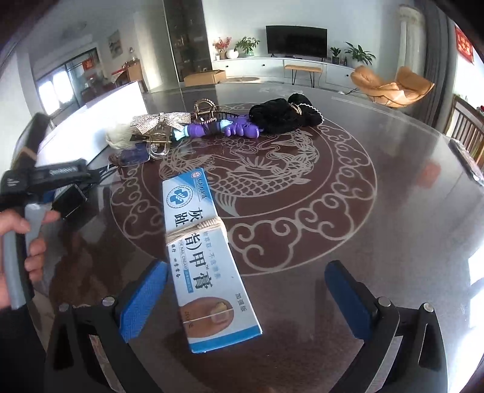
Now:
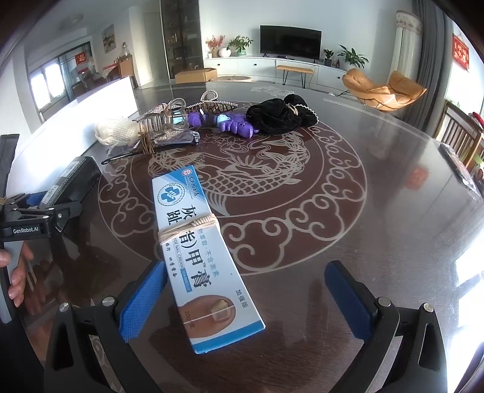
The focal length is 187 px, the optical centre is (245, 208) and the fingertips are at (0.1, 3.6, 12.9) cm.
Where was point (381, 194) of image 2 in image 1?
[392, 192]
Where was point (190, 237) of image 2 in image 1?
[195, 239]
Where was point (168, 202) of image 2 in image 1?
[176, 204]
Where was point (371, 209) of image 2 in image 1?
[381, 207]
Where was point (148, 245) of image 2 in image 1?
[159, 246]
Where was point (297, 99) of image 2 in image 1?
[300, 98]
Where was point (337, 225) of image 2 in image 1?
[346, 224]
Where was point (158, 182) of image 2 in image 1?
[168, 185]
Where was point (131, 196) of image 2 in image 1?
[142, 199]
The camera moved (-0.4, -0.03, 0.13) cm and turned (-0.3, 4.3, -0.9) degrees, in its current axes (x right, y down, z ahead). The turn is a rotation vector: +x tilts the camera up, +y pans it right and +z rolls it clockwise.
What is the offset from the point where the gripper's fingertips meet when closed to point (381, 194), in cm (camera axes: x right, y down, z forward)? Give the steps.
Match in image 1: (392, 192)
Lens distortion: too large to triangulate
Estimated depth ≈ 17.0 cm
Right of the camera ≈ 15.4 cm
Down from the camera ≈ -1.6 cm
From the fingertips = (right, down, depth) - fingertips = (15.4, -1.6, 17.0) - (0.1, 3.6, 12.9) = (15.3, -5.2, 4.1) cm
Between the fingers? no
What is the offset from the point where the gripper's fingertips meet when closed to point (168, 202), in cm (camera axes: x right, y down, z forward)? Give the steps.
Match in image 1: (176, 204)
Lens distortion: small
Corrected for the turn = (176, 204) rotated by (0.3, -4.3, 0.9) degrees = (160, 202)
Parallax in x = 160 - 168 = -8 px, too small to triangulate
Estimated depth ≈ 13.5 cm
Right of the camera ≈ -5.9 cm
Down from the camera ≈ -0.5 cm
From the fingertips = (right, down, depth) - fingertips = (-5.9, -0.5, 13.5) - (0.1, 3.6, 12.9) = (-6.0, -4.1, 0.6) cm
Between the fingers? no
